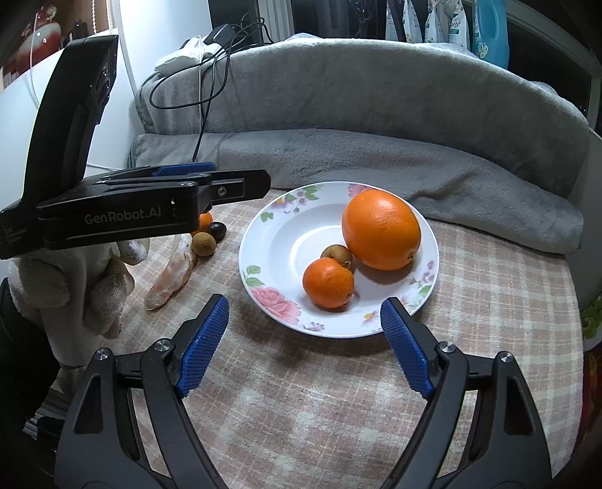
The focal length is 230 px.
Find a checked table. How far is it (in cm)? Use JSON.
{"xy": [489, 301], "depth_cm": 16.9}
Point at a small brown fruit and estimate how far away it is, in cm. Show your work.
Pixel: (336, 255)
Endpoints: (325, 248), (352, 260)
Span in the image = √((352 - 325)² + (260 - 248)²) = 30 px
Actual span ≈ 2.6 cm
Distance = focal length × actual span / span in the image = 230 × 2.6 / 30 = 19.9 cm
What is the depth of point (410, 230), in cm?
16.6
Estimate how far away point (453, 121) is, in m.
0.21
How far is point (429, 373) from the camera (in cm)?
6.2
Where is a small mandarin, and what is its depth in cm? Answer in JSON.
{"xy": [328, 283], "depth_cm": 16.5}
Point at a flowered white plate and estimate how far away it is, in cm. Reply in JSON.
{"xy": [286, 241], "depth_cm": 23.7}
